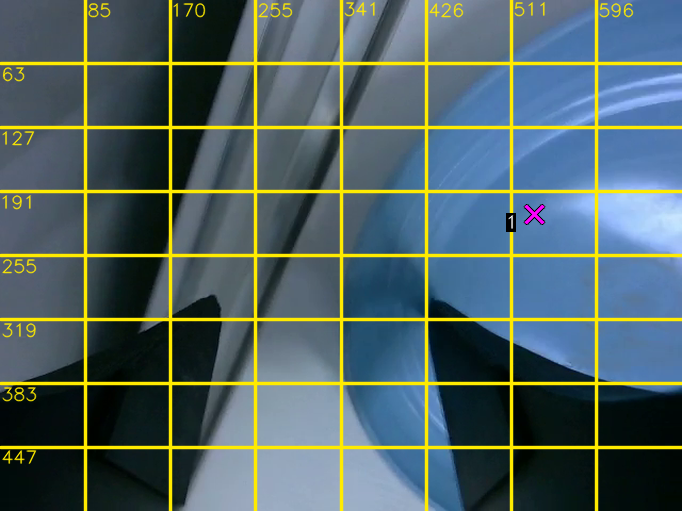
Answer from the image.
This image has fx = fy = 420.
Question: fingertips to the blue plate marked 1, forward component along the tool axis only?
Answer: 1.4 cm

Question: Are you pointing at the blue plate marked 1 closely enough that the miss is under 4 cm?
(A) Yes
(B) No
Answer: B

